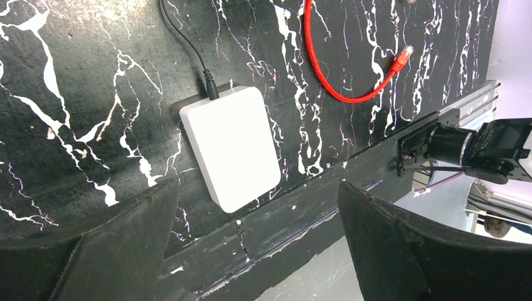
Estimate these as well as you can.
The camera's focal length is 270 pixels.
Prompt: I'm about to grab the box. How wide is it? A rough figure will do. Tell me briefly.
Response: The box is roughly 72 mm across.

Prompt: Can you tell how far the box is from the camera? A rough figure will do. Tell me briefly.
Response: The box sits 235 mm from the camera.

